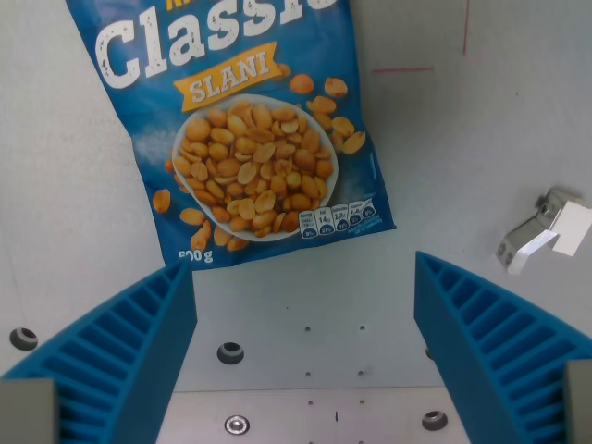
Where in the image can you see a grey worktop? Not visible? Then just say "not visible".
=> <83, 185>
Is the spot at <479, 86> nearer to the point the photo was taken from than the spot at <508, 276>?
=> yes
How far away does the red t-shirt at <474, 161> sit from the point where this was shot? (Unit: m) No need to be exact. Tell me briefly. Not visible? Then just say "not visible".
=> not visible
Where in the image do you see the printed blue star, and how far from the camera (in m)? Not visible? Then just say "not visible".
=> not visible
